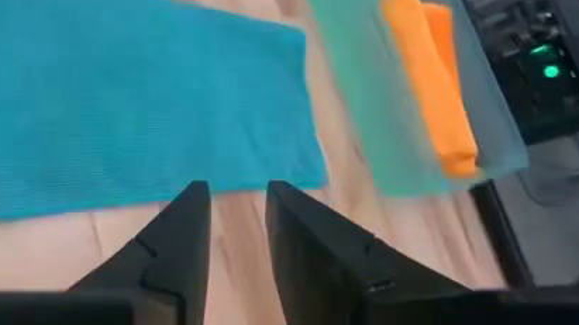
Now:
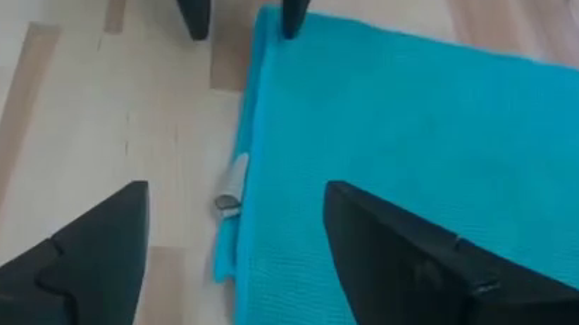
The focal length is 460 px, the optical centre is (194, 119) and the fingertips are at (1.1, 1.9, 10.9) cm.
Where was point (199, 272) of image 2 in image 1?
out of view
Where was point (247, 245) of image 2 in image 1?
out of view
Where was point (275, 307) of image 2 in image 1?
out of view
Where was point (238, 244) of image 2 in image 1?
out of view
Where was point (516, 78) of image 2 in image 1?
[140, 10]
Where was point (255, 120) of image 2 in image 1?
out of view
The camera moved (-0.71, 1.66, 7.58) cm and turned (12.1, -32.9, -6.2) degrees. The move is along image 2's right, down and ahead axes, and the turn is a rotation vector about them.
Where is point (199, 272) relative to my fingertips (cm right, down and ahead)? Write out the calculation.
Same point in image 1: out of view, so can't triangulate
Depth by eye: about 17.2 cm
Right of the camera = (x - centre x) * depth / focal length = (199 - 194) * 17.2 / 460 = 0.2 cm
Down from the camera = (y - centre y) * depth / focal length = (272 - 119) * 17.2 / 460 = 5.7 cm
Offset = (right, down, depth) - fingertips = (0.2, 5.7, 17.2) - (1.1, 1.9, 10.9) = (-0.9, 3.8, 6.3) cm
Between the fingers? no
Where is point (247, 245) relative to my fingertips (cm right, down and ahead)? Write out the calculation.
Same point in image 1: out of view, so can't triangulate
Depth by eye: about 17.1 cm
Right of the camera = (x - centre x) * depth / focal length = (247 - 194) * 17.1 / 460 = 2.0 cm
Down from the camera = (y - centre y) * depth / focal length = (245 - 119) * 17.1 / 460 = 4.7 cm
Offset = (right, down, depth) - fingertips = (2.0, 4.7, 17.1) - (1.1, 1.9, 10.9) = (0.9, 2.8, 6.2) cm
Between the fingers? no
